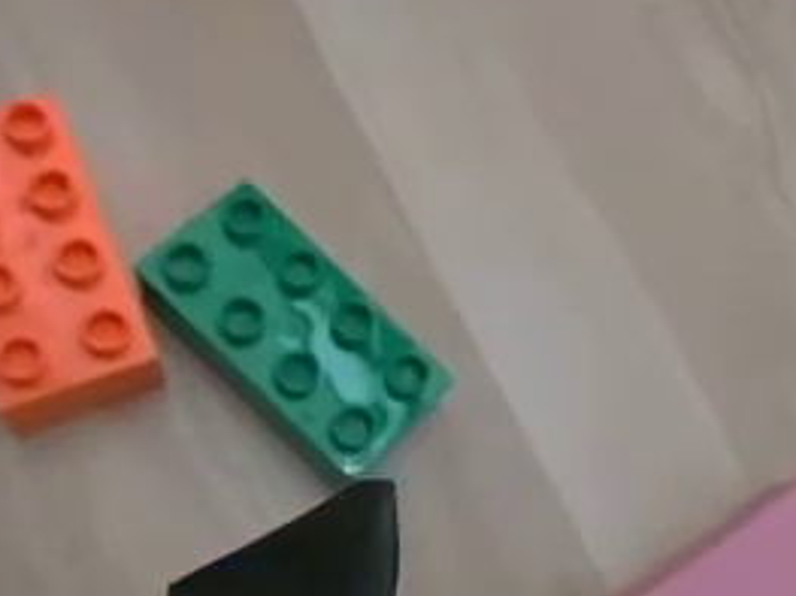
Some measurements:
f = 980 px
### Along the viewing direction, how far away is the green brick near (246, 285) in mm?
205 mm

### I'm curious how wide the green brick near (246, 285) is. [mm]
31 mm

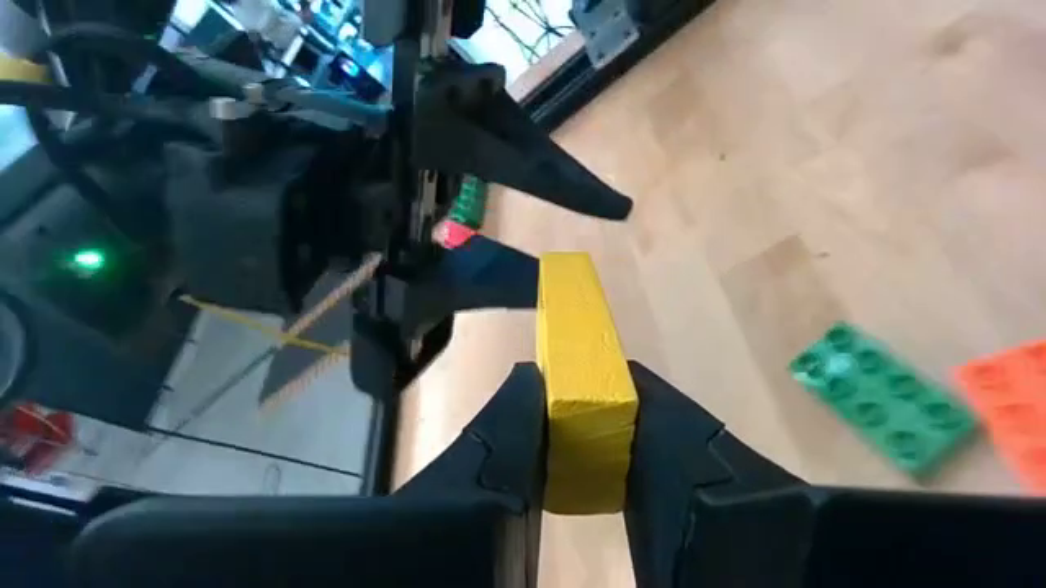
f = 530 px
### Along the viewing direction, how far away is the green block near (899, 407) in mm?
202 mm

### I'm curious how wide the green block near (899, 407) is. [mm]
31 mm

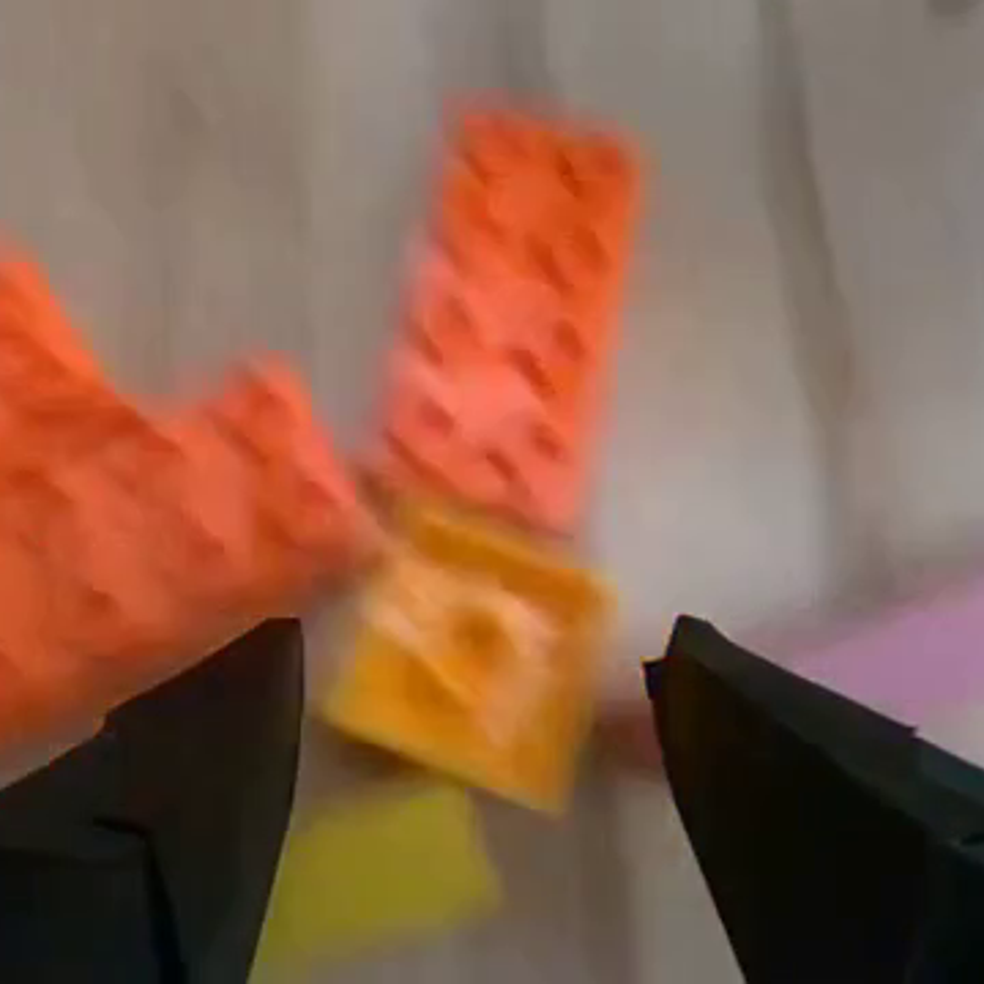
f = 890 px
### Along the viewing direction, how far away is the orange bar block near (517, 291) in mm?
131 mm

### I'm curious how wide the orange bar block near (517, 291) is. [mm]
29 mm

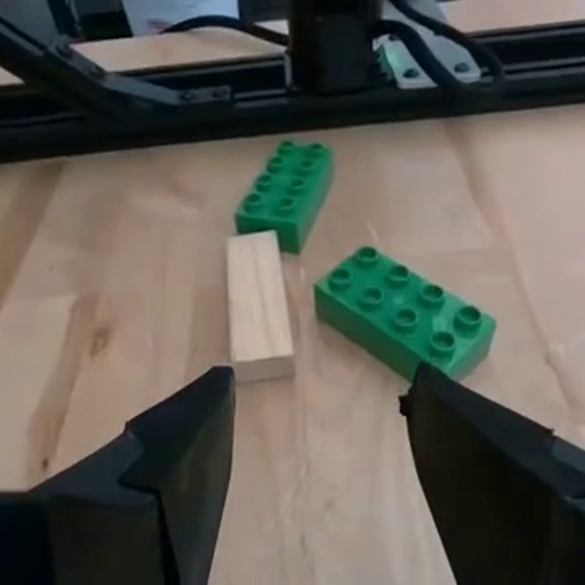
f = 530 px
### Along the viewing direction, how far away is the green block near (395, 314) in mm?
191 mm

